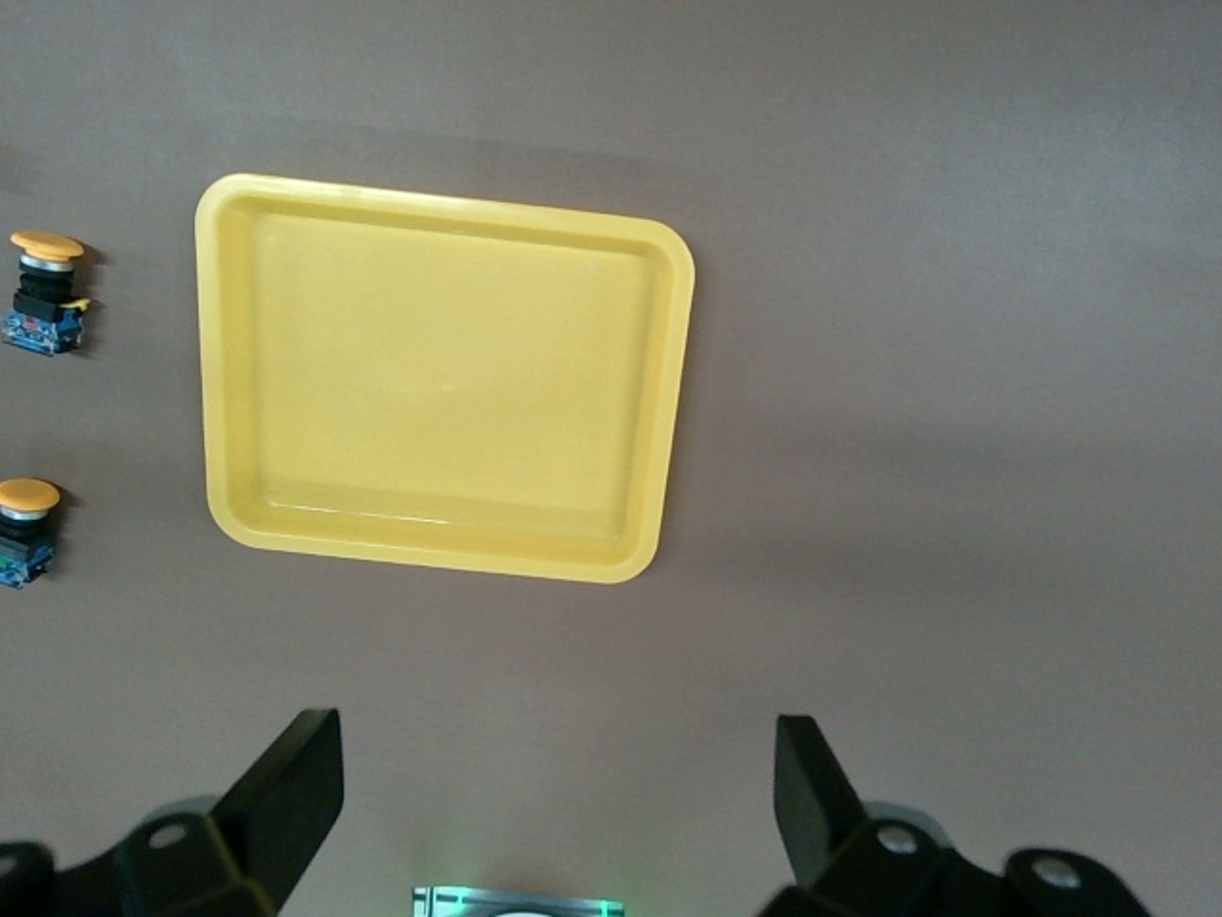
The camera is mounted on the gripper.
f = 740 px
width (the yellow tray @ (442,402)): 33.5 centimetres
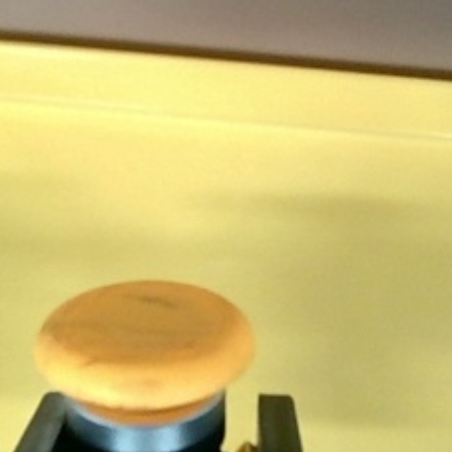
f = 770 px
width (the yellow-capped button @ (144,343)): 3.7 centimetres
